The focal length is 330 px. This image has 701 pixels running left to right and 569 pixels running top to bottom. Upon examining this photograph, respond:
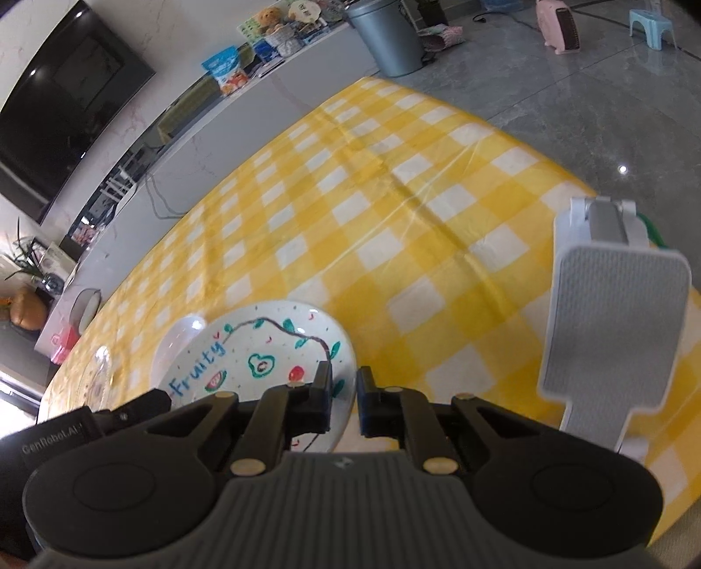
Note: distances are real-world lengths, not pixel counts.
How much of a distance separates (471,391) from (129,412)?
178mm

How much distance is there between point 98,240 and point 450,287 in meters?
1.904

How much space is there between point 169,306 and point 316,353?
264 millimetres

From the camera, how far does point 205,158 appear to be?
1.365 m

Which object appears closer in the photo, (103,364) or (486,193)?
(486,193)

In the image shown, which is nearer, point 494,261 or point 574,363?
point 574,363

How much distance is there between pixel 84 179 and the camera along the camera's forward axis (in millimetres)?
1333

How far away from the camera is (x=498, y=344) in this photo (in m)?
0.153

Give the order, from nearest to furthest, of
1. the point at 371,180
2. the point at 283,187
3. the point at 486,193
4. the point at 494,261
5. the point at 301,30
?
the point at 494,261 < the point at 486,193 < the point at 371,180 < the point at 283,187 < the point at 301,30

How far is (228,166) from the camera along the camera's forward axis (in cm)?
143.1

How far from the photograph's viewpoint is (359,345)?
19.6cm

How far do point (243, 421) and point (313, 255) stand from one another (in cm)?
18.4

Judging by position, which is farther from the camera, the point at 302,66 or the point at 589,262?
the point at 302,66

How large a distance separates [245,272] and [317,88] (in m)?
1.366

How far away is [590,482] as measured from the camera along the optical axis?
0.043 meters

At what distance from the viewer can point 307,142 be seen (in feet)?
1.209

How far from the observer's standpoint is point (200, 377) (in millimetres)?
185

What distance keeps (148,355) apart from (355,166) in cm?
30.2

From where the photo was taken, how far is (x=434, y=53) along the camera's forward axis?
1126 mm

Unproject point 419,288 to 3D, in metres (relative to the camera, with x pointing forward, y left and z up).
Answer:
(0.193, -0.044, 0.005)

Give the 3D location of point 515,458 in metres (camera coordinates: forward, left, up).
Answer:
(0.055, -0.035, -0.034)

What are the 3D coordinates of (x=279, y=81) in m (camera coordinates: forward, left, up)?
(1.222, 0.296, 0.955)

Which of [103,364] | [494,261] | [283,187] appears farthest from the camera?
[103,364]
